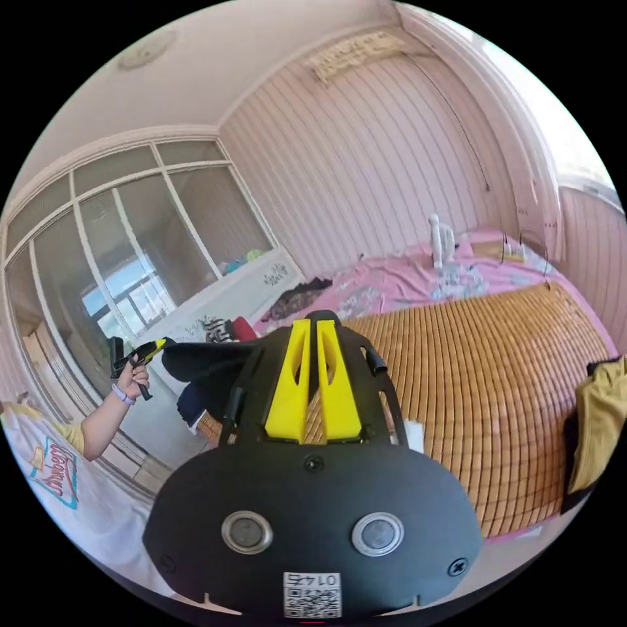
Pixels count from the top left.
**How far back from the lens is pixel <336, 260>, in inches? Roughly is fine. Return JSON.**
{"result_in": 79}

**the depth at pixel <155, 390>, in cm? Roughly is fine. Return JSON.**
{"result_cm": 101}

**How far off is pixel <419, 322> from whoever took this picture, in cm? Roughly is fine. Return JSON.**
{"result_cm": 67}

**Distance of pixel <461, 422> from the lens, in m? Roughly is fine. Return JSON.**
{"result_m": 0.30}

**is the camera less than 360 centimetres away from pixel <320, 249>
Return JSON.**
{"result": true}

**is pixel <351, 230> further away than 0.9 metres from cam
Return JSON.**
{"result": true}

